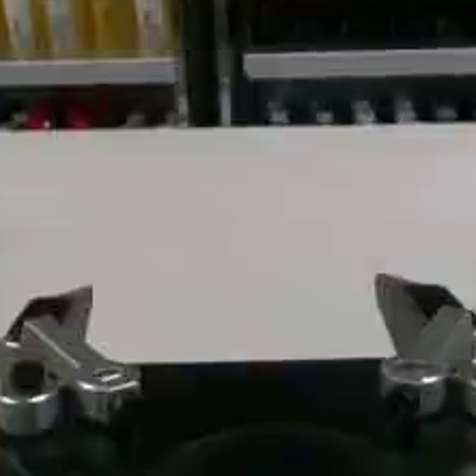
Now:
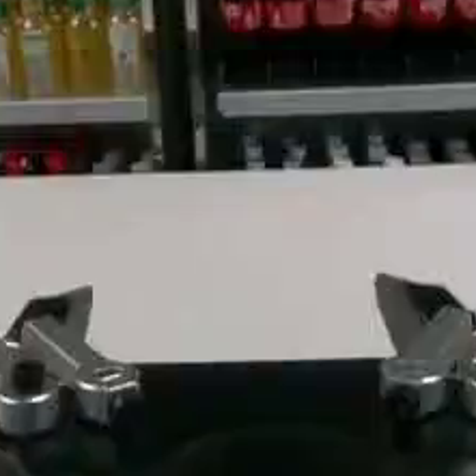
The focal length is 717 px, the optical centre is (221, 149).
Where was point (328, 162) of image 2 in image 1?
[355, 126]
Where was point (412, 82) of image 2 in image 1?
[443, 46]
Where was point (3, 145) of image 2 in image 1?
[26, 105]
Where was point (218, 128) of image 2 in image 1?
[244, 90]
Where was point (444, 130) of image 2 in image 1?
[475, 95]
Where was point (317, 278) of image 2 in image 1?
[351, 239]
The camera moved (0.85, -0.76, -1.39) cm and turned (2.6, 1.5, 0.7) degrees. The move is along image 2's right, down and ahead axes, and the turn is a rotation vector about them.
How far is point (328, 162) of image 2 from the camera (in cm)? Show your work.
Same point in image 1: (355, 126)
Lens distortion: small
Corrected for the turn = (355, 126) rotated by (-2.6, -1.5, -0.7) degrees = (336, 157)
Shift in x = 336 - 328 = 8 px, too small to triangulate
Estimated depth ~ 123.0 cm
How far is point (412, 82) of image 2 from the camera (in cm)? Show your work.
Same point in image 1: (443, 46)
Lens distortion: small
Corrected for the turn = (443, 46) rotated by (-2.6, -1.5, -0.7) degrees = (420, 77)
Shift in x = 420 - 412 = 8 px, too small to triangulate
Estimated depth ~ 112.1 cm
